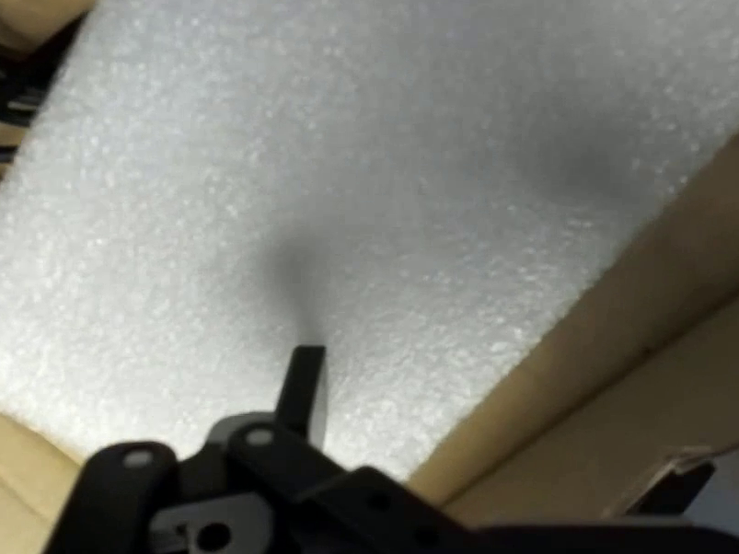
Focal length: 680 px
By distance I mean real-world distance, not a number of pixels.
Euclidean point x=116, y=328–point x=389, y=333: 67 millimeters
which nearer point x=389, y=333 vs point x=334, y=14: point x=334, y=14
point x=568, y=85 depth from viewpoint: 144 millimeters
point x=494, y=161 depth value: 150 millimeters
